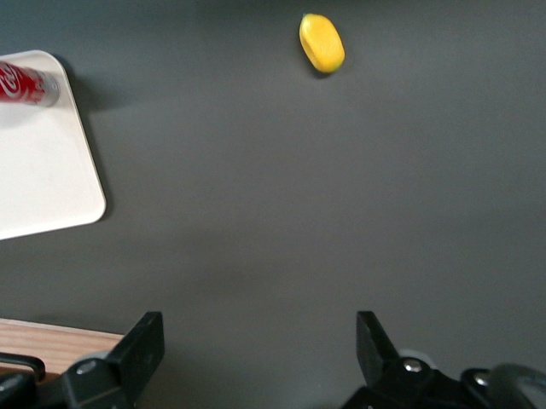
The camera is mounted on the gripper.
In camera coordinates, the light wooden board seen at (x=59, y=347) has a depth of 54.3 centimeters.
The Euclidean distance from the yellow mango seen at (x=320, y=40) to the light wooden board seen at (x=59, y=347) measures 63.8 centimeters.
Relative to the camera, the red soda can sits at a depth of 41.9 centimeters.
